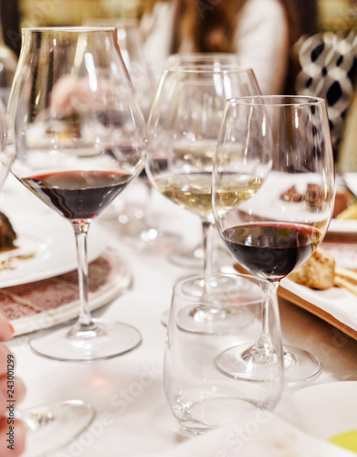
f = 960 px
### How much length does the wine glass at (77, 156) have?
237 mm

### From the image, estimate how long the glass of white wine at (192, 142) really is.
212 mm

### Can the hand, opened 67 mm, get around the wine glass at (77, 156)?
No

